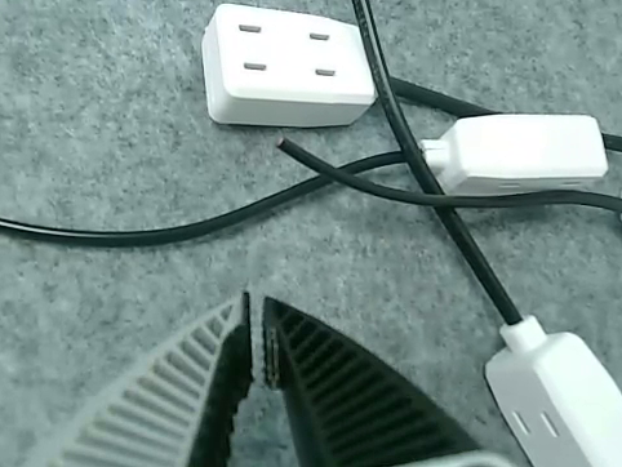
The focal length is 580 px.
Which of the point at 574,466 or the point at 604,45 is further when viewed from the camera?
the point at 604,45

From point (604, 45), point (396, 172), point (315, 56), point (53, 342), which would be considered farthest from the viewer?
point (604, 45)

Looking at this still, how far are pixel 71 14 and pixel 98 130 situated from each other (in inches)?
1.44

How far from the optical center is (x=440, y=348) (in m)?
0.175

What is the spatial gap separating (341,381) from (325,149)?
0.095 metres

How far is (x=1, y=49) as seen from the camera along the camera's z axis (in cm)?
15.6

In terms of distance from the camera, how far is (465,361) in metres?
0.176

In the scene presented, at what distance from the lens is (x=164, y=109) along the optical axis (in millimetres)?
167

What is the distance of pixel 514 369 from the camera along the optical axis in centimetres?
16.3

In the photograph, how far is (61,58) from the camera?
6.33 inches

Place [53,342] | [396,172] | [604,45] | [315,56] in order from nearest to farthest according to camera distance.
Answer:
[53,342] < [315,56] < [396,172] < [604,45]

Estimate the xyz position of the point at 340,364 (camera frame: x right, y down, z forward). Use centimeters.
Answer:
(0.5, 2.4, 10.7)

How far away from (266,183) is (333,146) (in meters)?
0.026

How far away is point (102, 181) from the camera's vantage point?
6.13 inches

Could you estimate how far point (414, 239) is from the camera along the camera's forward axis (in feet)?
0.597

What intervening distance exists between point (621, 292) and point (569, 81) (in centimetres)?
8.1

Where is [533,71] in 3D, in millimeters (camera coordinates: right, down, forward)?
(84, -61, 217)

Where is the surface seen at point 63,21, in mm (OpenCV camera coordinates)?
(-70, -60, 164)

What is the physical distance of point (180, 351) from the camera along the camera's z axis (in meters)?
0.109

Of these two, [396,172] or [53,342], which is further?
[396,172]

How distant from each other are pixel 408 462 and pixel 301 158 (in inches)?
3.63

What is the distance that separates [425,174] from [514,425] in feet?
0.252
